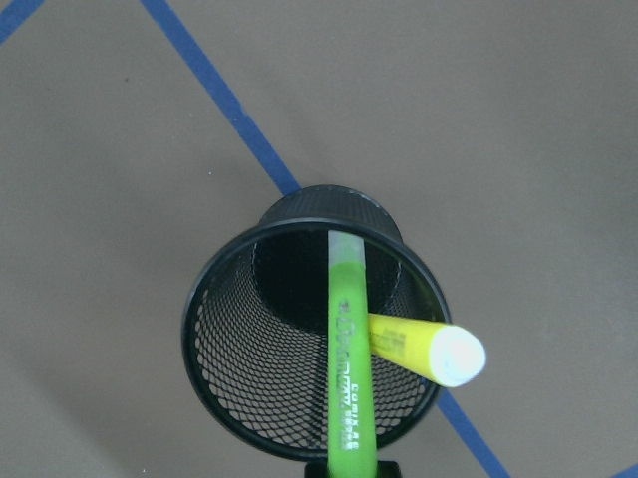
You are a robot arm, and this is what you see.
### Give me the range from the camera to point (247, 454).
28.1 centimetres.

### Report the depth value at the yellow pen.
12.1 centimetres.

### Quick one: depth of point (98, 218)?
24.8 centimetres.

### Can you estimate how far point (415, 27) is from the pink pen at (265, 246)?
No pink pen in this image.

